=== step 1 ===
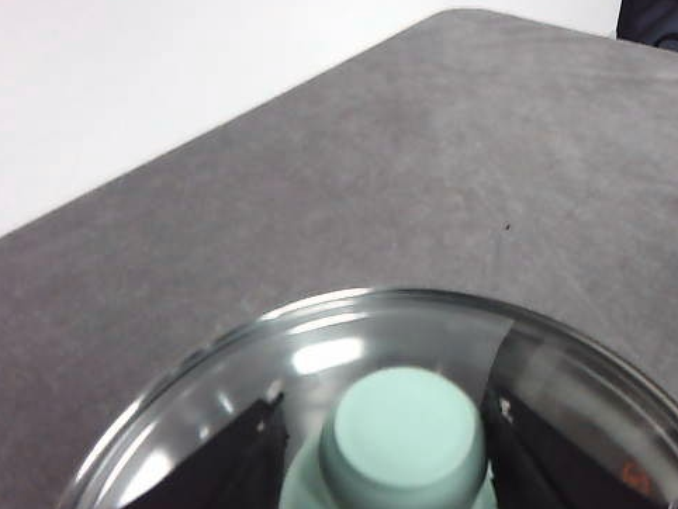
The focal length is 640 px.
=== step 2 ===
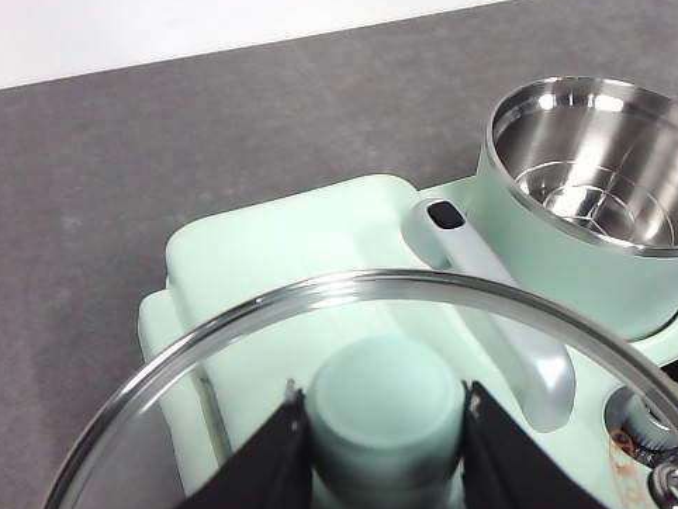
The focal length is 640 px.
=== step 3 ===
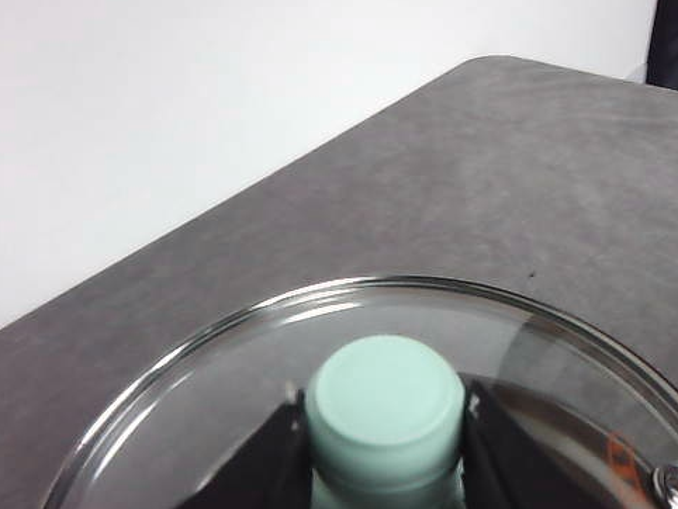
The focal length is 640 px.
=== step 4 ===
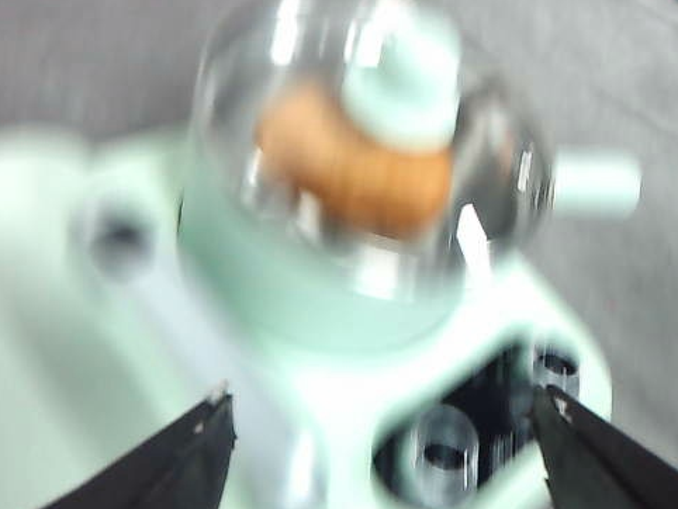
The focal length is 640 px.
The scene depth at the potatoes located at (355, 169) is 26.4 cm.
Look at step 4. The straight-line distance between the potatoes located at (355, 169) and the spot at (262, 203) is 5.0 cm.
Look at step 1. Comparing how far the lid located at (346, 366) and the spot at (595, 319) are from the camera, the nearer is the lid located at (346, 366).
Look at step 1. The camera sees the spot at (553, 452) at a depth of 9.0 cm.
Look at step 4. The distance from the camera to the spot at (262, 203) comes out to 23.2 cm.
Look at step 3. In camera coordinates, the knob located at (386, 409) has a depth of 10.8 cm.
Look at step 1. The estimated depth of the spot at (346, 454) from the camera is 11.2 cm.
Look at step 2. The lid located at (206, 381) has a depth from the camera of 33.4 cm.
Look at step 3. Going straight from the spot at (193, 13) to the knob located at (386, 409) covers 48.5 cm.
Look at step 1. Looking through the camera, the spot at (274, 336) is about 19.7 cm away.
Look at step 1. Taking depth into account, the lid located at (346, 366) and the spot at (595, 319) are 23.8 cm apart.
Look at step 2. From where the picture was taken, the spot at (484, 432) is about 9.6 cm away.
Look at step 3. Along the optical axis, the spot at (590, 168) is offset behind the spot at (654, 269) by 12.2 cm.
